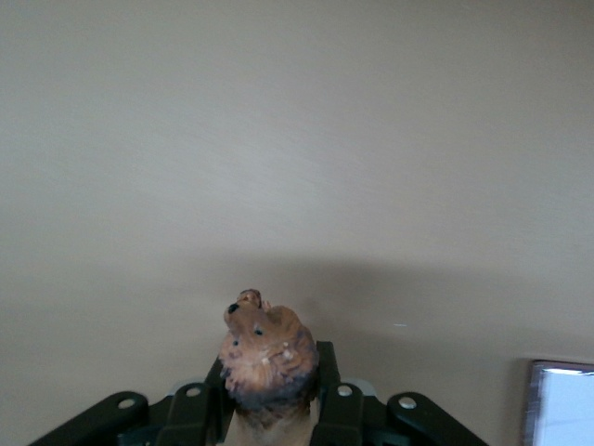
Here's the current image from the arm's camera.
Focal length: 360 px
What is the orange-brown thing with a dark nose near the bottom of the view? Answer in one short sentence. It is a toy-like animal figure that looks like a lion.
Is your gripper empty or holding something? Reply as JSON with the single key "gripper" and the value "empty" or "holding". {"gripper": "holding"}
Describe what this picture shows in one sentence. Black gripper fingers hold an orange-brown animal figure in front of a plain greyish wall, with part of a dark-framed, bright rectangular object at the lower right.
How far from the camera would you say the spot at pixel (164, 410) is? Answer in cm. Answer in JSON. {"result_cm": 11.3}
Order the lion located at (267, 358) and the spot at pixel (497, 52) by distance to the camera: which is closest? Answer in JSON. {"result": "lion located at (267, 358)"}
